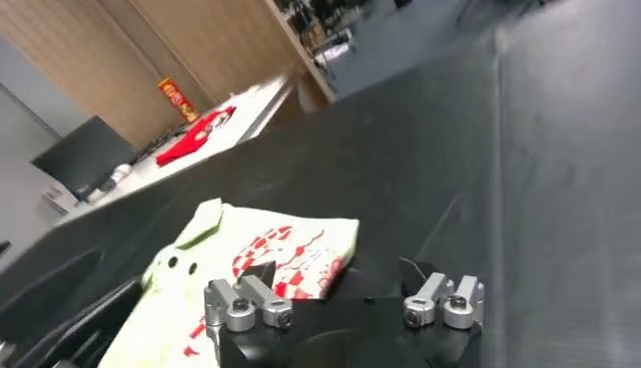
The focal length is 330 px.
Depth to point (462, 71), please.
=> ~1.5 ft
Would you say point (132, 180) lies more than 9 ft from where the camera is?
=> no
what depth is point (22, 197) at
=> ~5.7 ft
